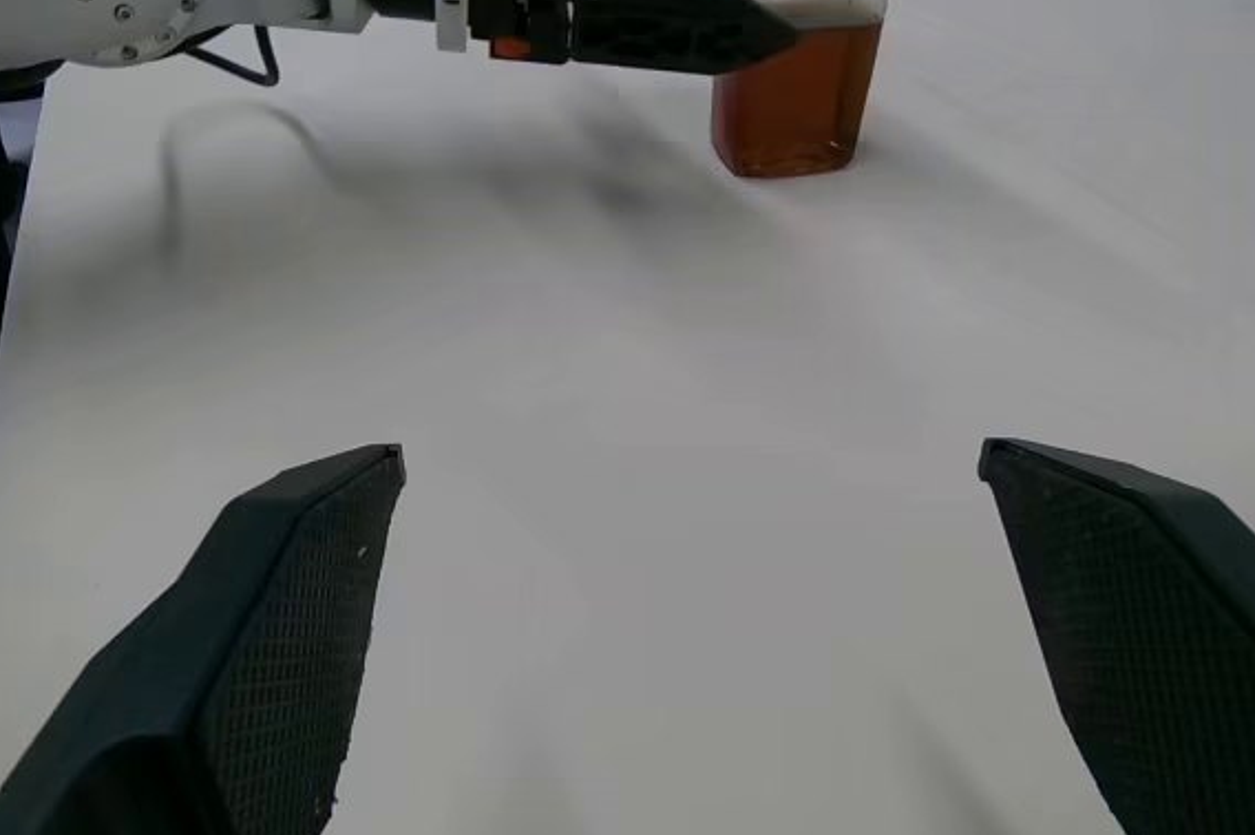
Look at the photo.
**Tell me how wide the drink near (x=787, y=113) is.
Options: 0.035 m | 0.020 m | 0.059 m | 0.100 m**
0.059 m

